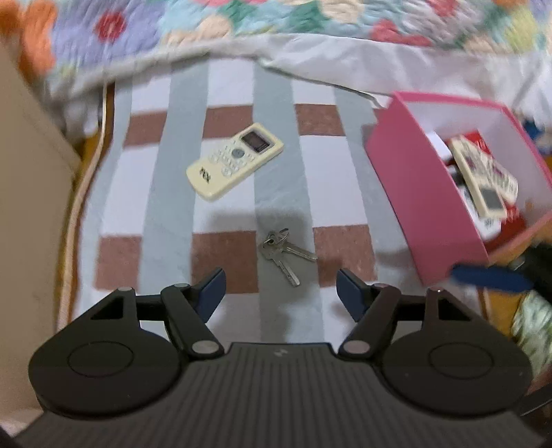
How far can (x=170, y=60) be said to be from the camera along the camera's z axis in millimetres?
323

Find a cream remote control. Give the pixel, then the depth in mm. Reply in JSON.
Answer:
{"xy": [234, 161], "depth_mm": 302}

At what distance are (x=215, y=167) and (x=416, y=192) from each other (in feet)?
0.752

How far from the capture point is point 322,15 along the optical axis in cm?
28.9

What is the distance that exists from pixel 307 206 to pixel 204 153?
15.1 cm

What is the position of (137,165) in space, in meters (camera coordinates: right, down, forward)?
(-0.192, -0.064, 0.310)

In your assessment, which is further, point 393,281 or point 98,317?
point 393,281

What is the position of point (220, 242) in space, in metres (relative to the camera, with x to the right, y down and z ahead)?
(-0.062, 0.032, 0.272)

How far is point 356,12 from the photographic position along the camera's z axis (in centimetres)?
27.6

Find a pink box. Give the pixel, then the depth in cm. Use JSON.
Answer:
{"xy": [424, 206], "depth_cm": 24.0}

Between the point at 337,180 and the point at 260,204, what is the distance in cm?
10.1

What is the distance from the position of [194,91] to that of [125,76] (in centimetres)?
12.1

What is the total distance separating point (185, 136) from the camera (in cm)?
33.4

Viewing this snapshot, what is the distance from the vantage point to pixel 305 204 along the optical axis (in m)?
0.299

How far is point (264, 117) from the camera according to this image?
355mm

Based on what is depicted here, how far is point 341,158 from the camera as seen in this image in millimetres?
333

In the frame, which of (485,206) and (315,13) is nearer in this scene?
(485,206)

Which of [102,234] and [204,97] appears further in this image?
[204,97]

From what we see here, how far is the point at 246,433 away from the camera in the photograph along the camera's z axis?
35 mm
